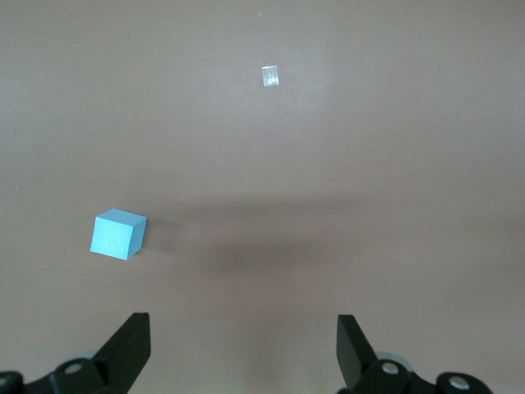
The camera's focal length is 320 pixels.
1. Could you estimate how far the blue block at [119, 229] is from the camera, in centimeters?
50.6 centimeters
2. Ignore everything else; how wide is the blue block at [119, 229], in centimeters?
7.8 centimeters
